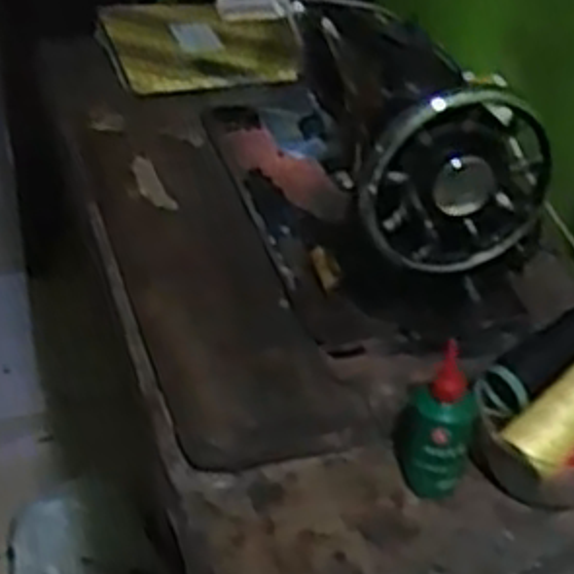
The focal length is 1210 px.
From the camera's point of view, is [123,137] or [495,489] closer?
[495,489]

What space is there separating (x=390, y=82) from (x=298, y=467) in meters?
0.268

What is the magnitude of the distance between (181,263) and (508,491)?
1.062 feet

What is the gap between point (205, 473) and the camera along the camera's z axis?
812 mm

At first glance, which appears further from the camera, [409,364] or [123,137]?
[123,137]

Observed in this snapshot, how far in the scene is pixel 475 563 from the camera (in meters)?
0.764

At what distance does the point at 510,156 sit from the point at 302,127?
0.388 m

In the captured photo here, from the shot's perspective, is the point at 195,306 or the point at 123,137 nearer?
the point at 195,306

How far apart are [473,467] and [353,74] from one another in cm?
38.8

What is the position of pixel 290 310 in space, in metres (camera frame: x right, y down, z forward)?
(0.003, 0.018, 0.930)

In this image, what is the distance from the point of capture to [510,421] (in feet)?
2.586

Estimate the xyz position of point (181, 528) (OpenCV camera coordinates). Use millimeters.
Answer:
(-67, 154, 773)

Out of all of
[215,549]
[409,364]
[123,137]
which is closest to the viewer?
[215,549]

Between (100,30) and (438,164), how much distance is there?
635 millimetres

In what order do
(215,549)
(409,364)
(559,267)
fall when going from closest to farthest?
(215,549) → (409,364) → (559,267)

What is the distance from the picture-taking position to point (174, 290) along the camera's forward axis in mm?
952

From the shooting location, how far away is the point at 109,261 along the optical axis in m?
0.988

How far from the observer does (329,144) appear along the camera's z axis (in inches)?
45.44

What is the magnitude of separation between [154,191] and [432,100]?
36.7 cm

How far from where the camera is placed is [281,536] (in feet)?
2.546

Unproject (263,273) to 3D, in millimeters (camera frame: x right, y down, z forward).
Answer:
(-18, -10, 950)

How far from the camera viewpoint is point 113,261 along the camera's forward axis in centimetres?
99.2

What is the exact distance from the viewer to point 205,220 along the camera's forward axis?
1012 millimetres
